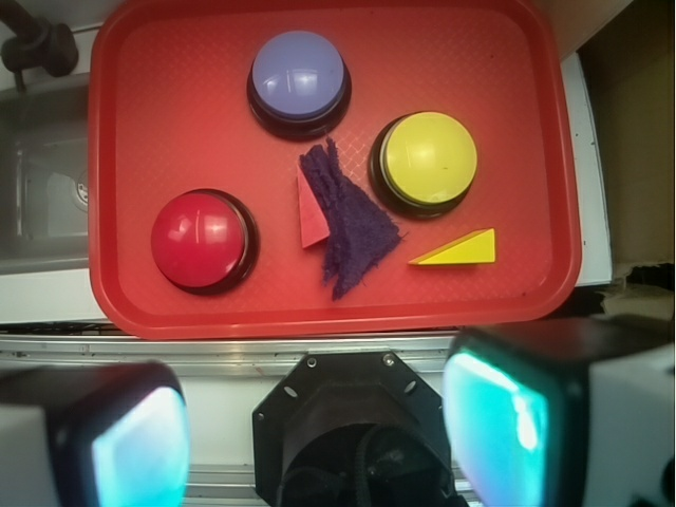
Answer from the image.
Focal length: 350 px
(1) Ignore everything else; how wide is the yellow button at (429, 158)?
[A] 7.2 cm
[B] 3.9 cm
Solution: A
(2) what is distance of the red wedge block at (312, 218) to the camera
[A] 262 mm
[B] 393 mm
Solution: A
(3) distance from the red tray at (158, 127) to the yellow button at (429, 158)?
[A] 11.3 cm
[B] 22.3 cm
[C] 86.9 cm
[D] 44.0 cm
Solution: B
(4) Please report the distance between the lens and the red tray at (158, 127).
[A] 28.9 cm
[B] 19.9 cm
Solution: A
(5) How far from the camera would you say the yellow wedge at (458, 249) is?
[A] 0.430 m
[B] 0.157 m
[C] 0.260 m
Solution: C
